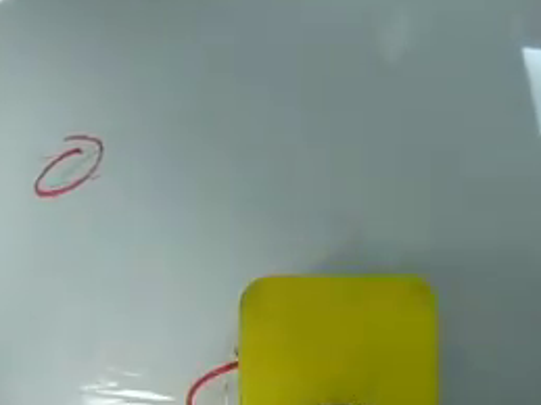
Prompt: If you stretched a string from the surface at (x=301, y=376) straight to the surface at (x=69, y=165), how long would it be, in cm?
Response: 12.6 cm

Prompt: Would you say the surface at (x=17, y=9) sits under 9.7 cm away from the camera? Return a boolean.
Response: false

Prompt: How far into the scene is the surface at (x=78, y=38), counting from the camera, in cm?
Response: 18.3 cm

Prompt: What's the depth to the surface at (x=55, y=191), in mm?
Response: 162 mm

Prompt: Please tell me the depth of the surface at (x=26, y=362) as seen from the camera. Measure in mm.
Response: 146 mm

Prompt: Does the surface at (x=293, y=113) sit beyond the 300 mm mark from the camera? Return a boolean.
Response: false

